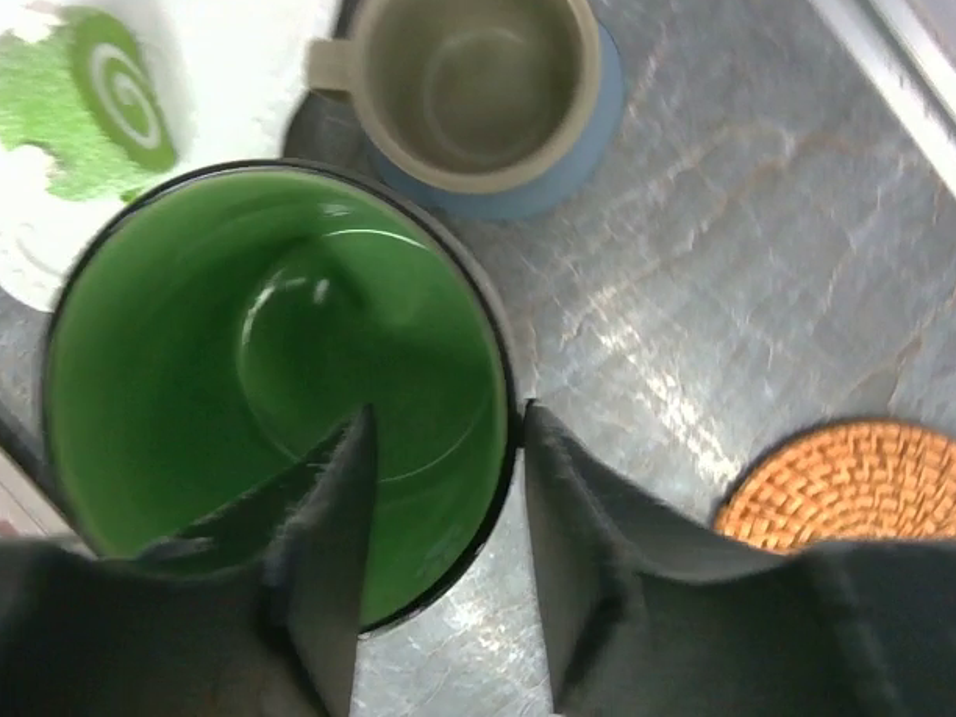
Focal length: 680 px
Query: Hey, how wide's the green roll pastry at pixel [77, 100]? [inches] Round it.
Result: 2 inches
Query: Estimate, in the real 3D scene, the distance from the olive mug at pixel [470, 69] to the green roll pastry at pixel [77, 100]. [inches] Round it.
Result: 5 inches
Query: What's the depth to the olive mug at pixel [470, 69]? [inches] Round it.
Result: 9 inches
